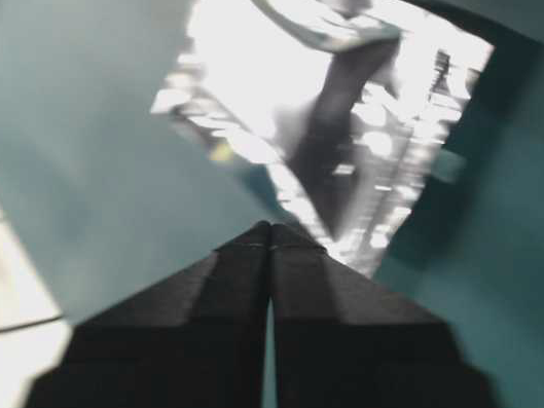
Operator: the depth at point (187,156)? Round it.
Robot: 41 centimeters
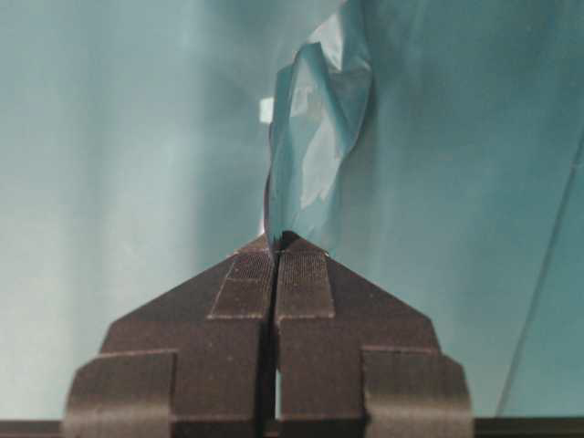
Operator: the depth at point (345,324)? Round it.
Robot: 9 centimeters
